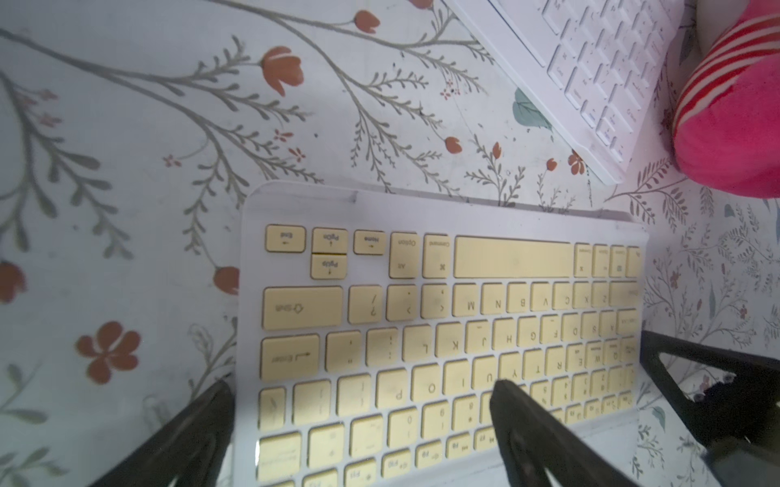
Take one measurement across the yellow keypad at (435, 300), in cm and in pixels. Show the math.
True size ≈ 1.4 cm
Edge pixels: (435, 284), (435, 318)
Size in the image = 318 - 284 = 34 px
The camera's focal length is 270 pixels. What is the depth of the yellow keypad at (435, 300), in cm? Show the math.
Depth = focal length · true size / size in the image = 270 · 1.4 / 34 = 11.1 cm
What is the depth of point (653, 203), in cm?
18.3
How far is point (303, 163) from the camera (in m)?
0.097
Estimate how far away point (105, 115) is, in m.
0.077
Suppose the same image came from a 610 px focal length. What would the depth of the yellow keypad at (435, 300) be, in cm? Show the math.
Depth = focal length · true size / size in the image = 610 · 1.4 / 34 = 25.1 cm
